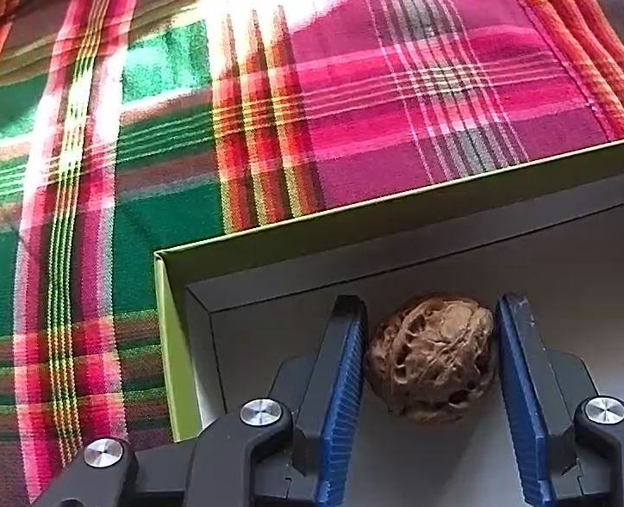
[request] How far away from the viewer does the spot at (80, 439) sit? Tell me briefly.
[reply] 13.2 cm from the camera.
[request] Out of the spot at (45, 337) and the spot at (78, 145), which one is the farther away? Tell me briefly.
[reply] Looks like the spot at (78, 145).
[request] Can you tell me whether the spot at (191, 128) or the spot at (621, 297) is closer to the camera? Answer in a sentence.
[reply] The spot at (621, 297) is closer to the camera.
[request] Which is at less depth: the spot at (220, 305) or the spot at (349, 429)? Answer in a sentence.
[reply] The closer one is the spot at (349, 429).
